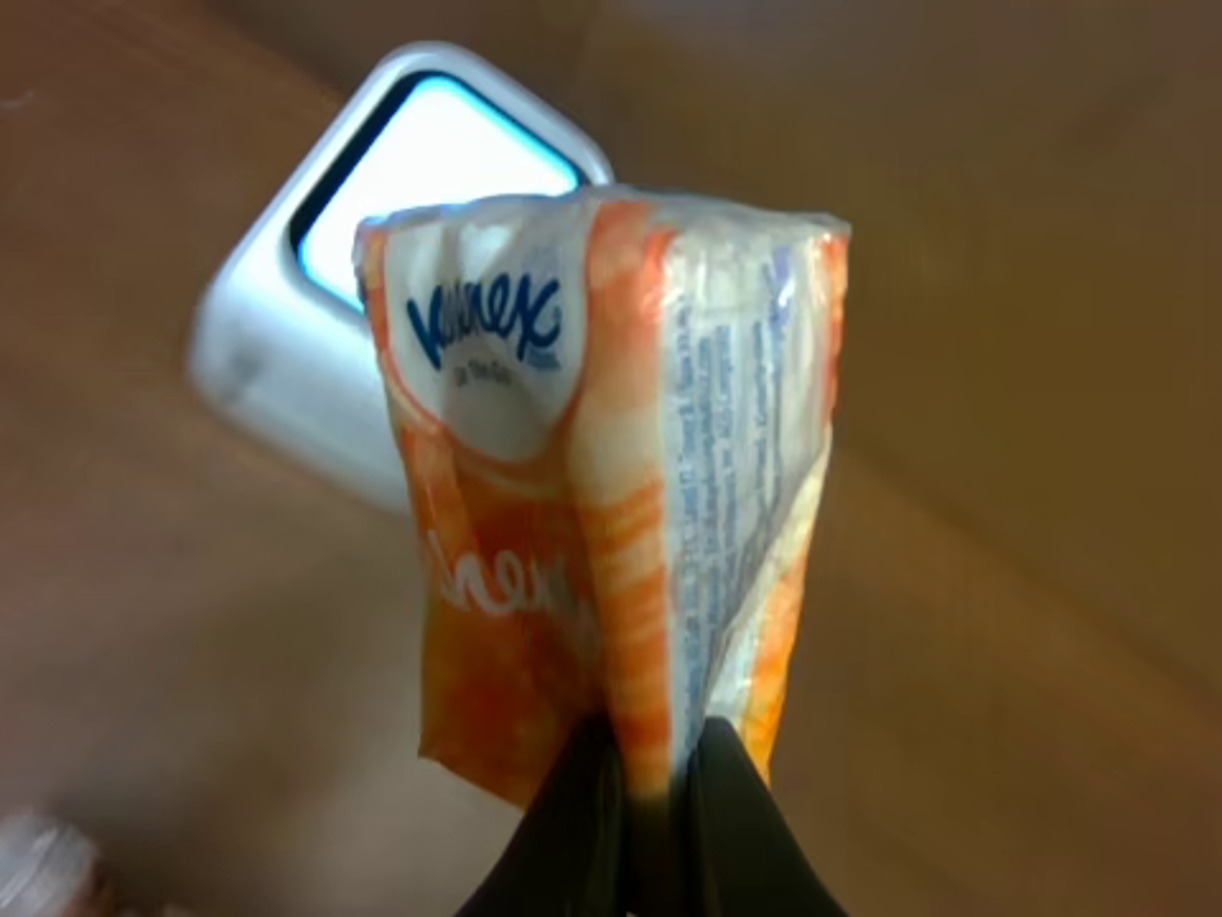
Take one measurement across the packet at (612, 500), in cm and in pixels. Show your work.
Actual size ≈ 5.6 cm
Opposite edges: (599, 189), (624, 780)
Apparent size = sqrt((624 - 599)^2 + (780 - 189)^2) = 592 px
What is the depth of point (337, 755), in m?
0.264
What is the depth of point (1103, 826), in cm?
39.7
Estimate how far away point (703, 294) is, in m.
0.074
